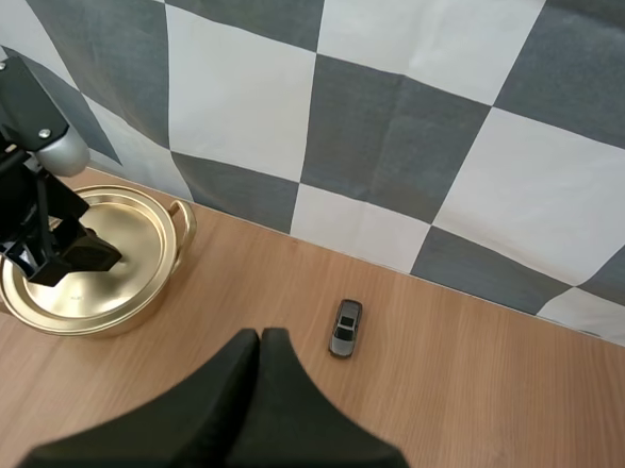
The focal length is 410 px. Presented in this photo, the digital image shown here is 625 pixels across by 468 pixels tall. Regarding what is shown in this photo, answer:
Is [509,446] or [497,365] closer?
[509,446]

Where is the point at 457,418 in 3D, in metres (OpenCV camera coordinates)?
(0.149, 0.191, 0.425)

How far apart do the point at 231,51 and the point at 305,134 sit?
10.7 centimetres

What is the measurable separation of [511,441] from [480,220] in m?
0.227

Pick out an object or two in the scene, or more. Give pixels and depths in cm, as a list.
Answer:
- car (344, 329): 44.6 cm

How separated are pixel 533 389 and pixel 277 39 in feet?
1.464

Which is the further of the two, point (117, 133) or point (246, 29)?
point (117, 133)

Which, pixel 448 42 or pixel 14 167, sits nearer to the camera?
pixel 14 167

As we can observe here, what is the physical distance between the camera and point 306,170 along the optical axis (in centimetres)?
46.7

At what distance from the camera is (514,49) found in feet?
0.998

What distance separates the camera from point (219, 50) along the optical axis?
395mm

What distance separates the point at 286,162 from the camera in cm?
46.6

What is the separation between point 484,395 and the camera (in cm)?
44.1

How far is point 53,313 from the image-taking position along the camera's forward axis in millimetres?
385

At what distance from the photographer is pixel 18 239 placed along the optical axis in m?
0.288

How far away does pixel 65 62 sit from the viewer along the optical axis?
490mm

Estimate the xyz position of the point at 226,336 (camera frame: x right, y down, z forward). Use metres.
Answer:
(-0.095, 0.113, 0.452)

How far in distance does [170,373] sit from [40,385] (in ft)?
0.418
